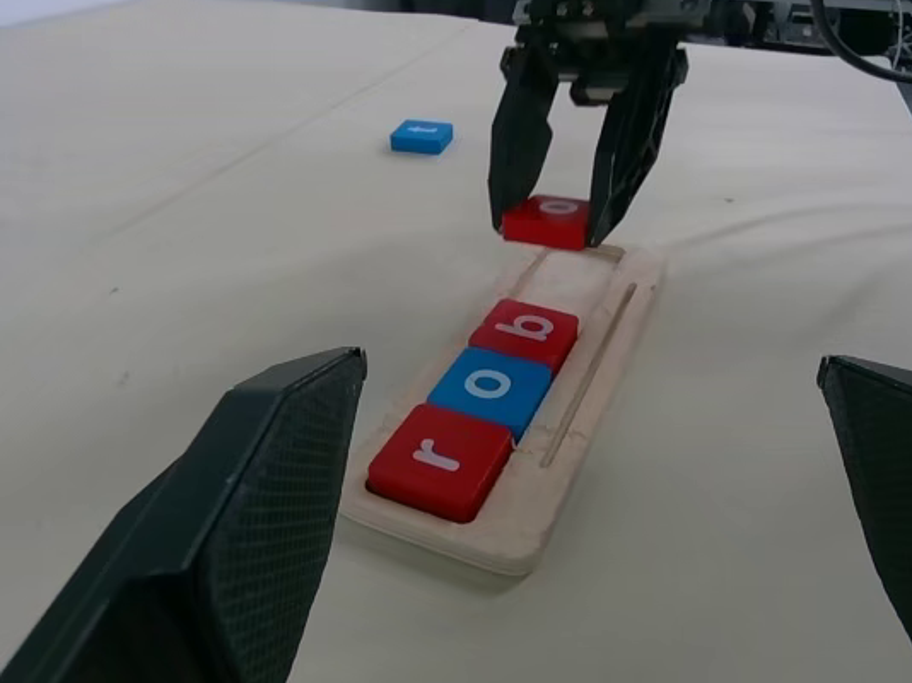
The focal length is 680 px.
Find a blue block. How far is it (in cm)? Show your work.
Location: (422, 135)
Edge pixels: (390, 137), (453, 137)
Span in pixels = 453 - 390 = 63 px
Real span ~ 3.8 cm
Depth = focal length * real span / span in pixels = 680 * 3.8 / 63 = 41.0 cm
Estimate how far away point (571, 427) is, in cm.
20.4
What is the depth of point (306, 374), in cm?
8.1
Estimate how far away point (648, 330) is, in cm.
26.3
